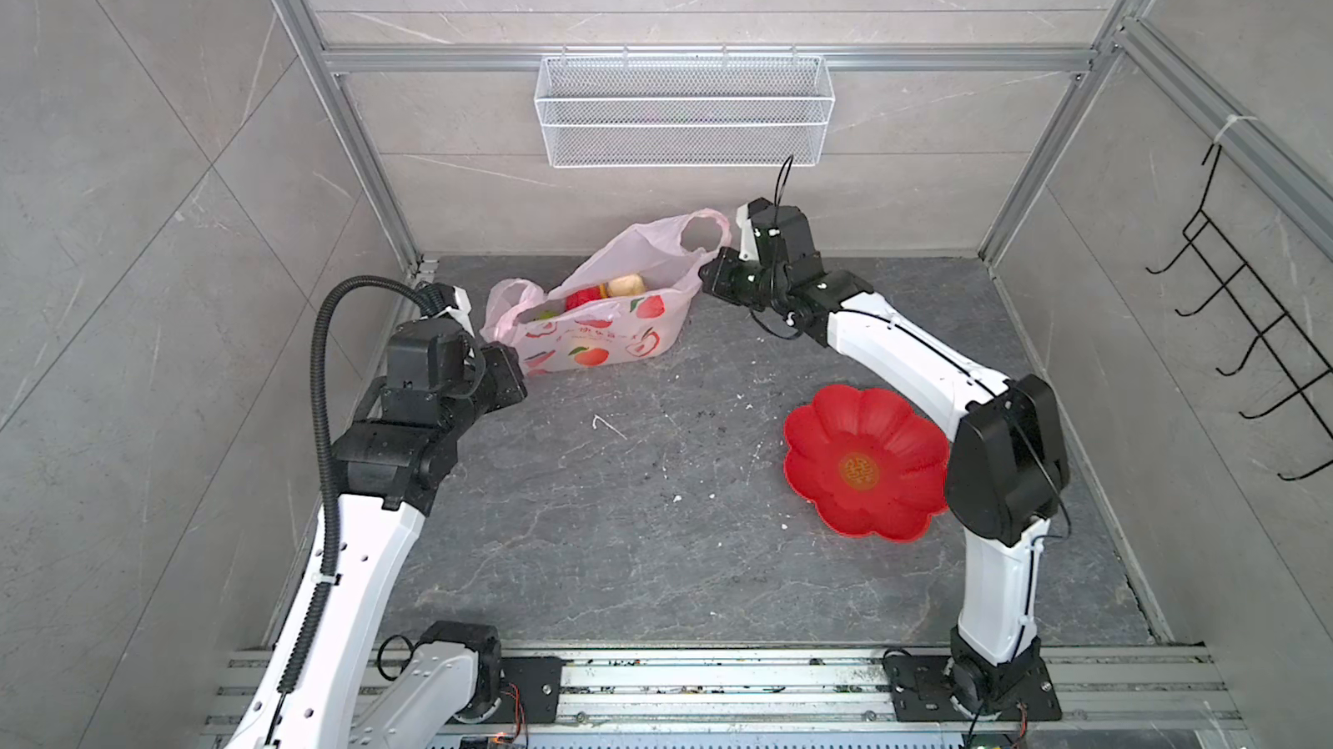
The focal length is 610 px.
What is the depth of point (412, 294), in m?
0.59
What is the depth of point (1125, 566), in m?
0.90
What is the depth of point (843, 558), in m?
0.86
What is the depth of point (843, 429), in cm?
98.3
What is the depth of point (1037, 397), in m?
0.52
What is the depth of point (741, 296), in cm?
79.6
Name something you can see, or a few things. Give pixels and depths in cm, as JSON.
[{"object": "white wire mesh basket", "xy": [718, 119], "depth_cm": 95.8}]
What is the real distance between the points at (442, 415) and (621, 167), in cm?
66.5
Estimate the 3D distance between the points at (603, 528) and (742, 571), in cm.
20.7
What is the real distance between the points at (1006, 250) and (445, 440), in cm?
115.3
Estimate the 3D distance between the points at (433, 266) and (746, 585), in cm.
85.2
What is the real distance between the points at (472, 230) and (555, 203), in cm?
19.0
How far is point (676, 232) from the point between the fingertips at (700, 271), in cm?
8.1
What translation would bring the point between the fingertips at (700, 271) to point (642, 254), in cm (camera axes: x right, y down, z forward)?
-8.9, -3.1, 6.9
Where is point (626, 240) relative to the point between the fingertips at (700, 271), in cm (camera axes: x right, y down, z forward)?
-11.3, -5.2, 5.7
